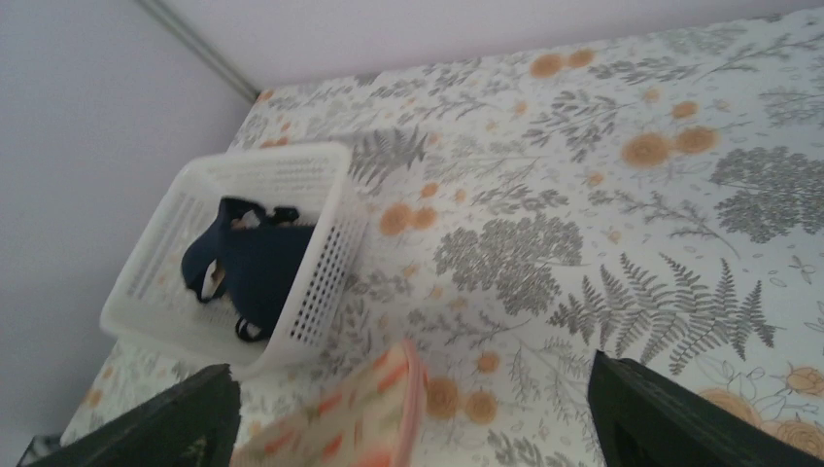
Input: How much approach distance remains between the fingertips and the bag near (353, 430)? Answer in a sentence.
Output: The forward distance from the fingertips along the gripper's axis to the bag near (353, 430) is 3.8 inches.
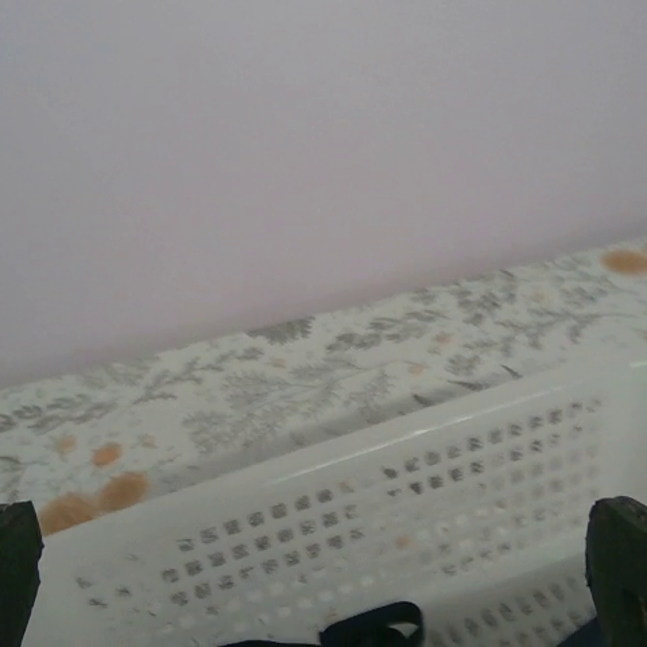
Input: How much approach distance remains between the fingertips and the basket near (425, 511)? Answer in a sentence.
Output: The forward distance from the fingertips along the gripper's axis to the basket near (425, 511) is 5.5 inches.
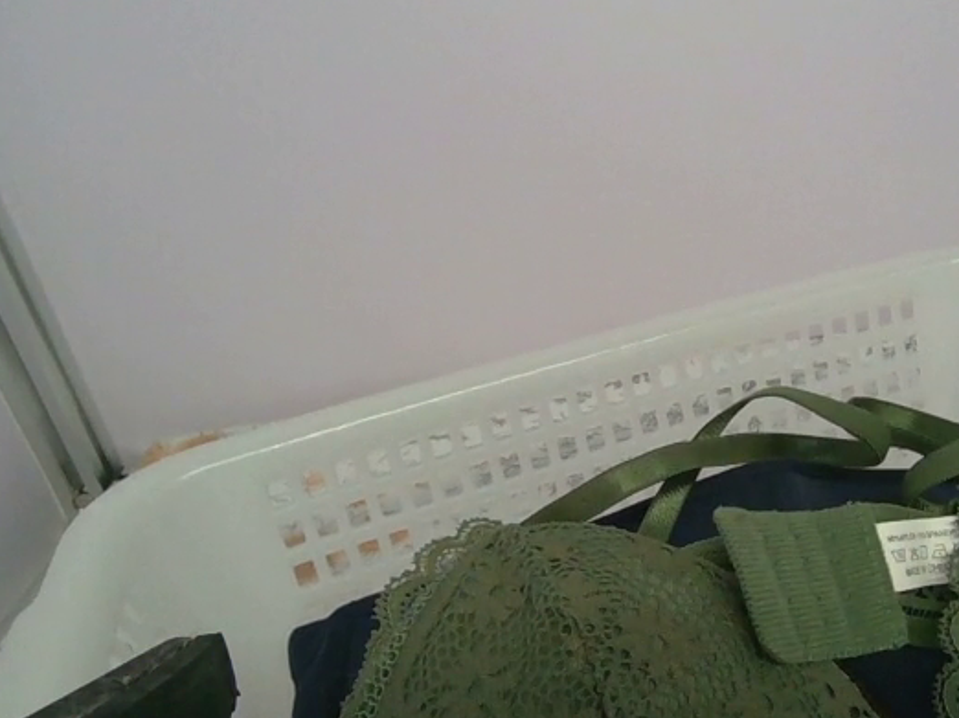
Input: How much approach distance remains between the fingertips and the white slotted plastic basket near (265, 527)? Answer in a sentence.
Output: The forward distance from the fingertips along the gripper's axis to the white slotted plastic basket near (265, 527) is 4.9 inches.
